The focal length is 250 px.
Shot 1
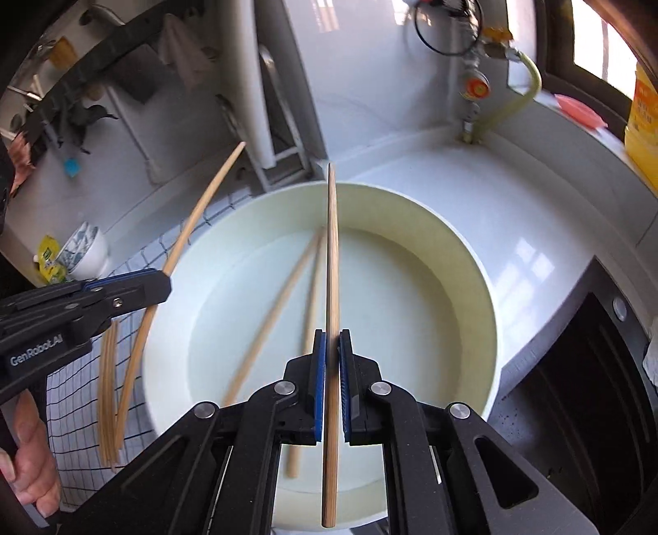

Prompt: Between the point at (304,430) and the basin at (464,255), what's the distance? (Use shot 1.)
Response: Straight line: 0.165 m.

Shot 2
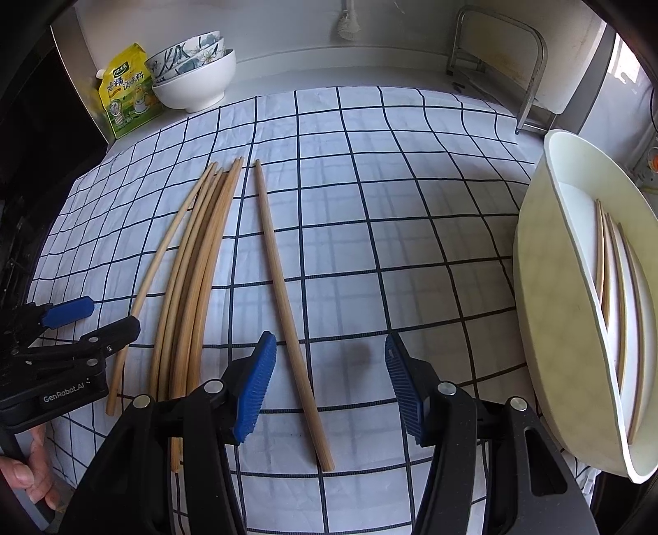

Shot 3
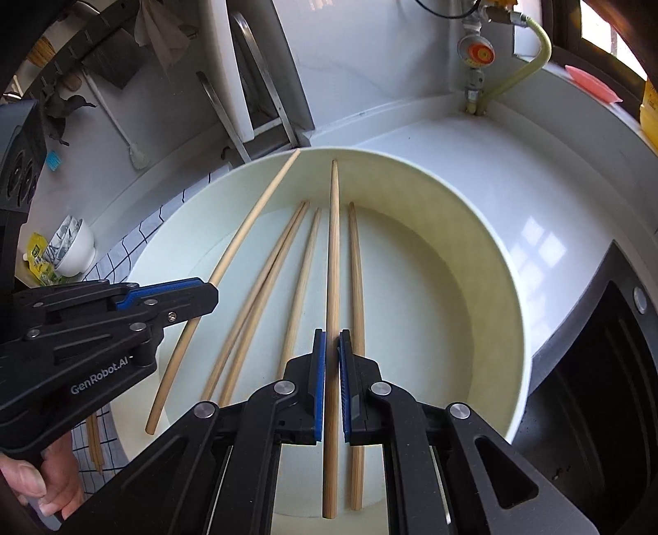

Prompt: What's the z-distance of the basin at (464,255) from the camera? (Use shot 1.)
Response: Roughly 0.172 m.

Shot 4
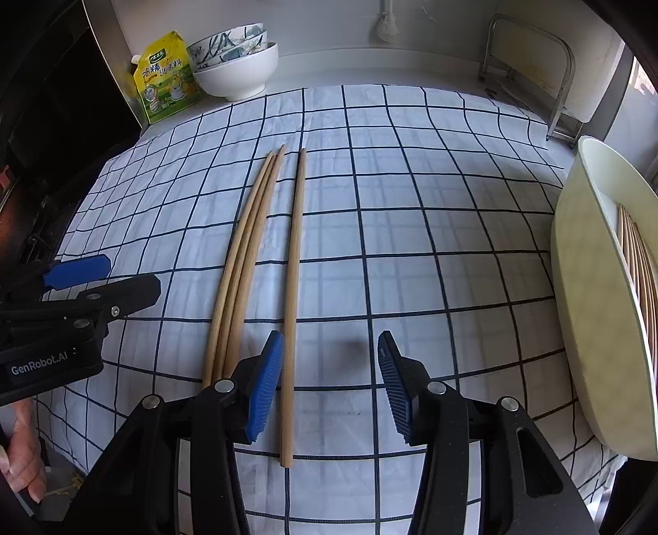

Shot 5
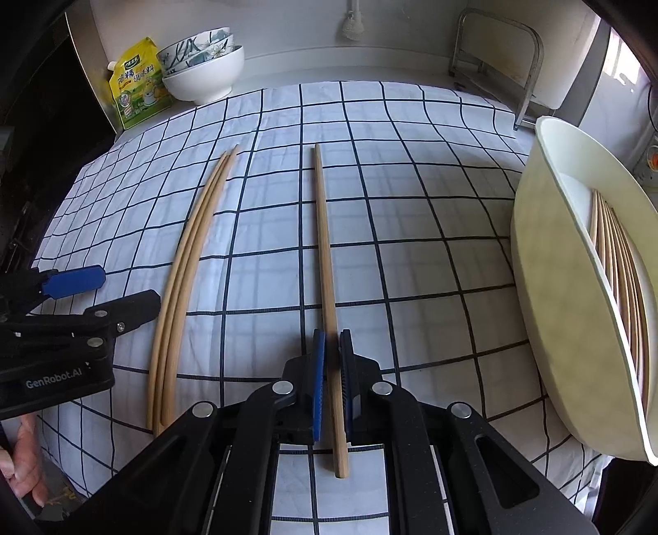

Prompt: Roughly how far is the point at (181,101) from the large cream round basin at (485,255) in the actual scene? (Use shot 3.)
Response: The distance is about 0.544 m.

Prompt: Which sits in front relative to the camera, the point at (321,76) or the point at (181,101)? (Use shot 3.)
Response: The nearer one is the point at (321,76).

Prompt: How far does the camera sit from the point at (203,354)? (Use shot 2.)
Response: Somewhere near 0.137 m.

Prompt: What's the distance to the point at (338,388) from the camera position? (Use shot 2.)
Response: Around 0.127 m.

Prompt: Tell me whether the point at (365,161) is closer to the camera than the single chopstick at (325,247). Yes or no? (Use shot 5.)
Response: No.

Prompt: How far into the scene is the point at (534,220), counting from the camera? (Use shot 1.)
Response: The depth is 0.260 m.

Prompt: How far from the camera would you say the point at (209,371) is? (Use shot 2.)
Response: 0.133 m, roughly.

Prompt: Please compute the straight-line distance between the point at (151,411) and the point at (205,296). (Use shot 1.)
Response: Looks like 0.145 m.

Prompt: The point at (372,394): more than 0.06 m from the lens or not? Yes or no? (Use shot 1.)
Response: Yes.

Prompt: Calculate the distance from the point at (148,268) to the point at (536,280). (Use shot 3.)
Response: Just about 0.354 m.

